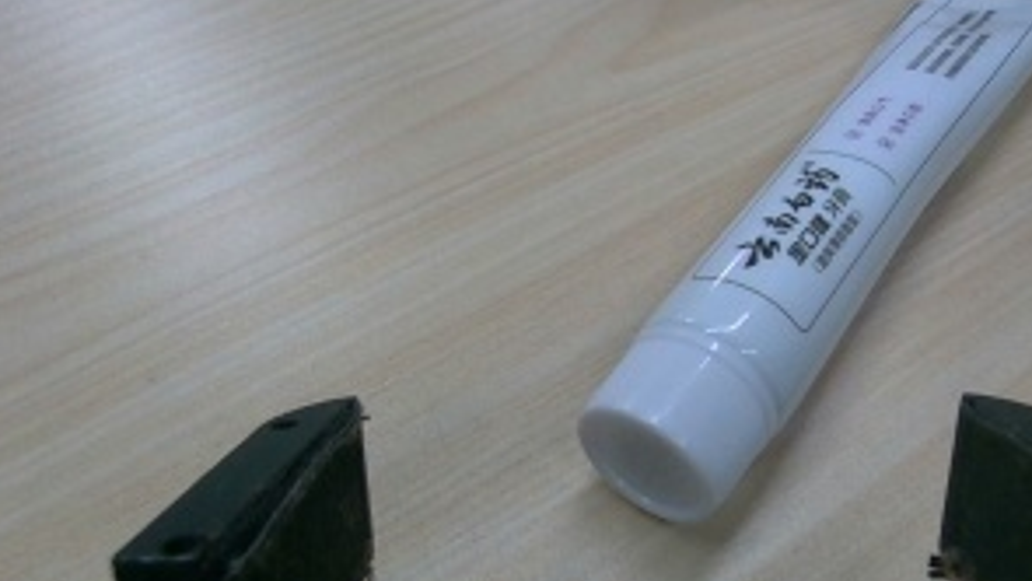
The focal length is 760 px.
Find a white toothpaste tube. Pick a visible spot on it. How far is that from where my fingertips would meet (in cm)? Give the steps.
Where the fingertips would meet: pixel (663, 432), depth ≈ 11.4 cm
White toothpaste tube: pixel (694, 404), depth ≈ 11.8 cm
Ahead = object depth - fingertip depth = 11.8 - 11.4 = 0.4 cm
Right of the fingertips ≈ 0.5 cm
Down from the fingertips ≈ -0.4 cm
Distance = √(ahead² + right² + down²) = √(0.4² + 0.5² + (-0.4)²) = 0.8 cm
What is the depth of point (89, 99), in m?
0.208
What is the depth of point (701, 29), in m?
0.226
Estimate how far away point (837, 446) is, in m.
0.144
